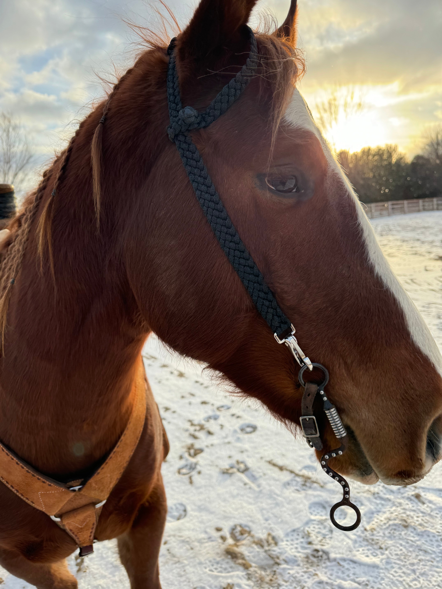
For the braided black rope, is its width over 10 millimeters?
yes
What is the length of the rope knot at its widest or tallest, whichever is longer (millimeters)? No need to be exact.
Judging from the image, the rope knot is about 46 millimeters long.
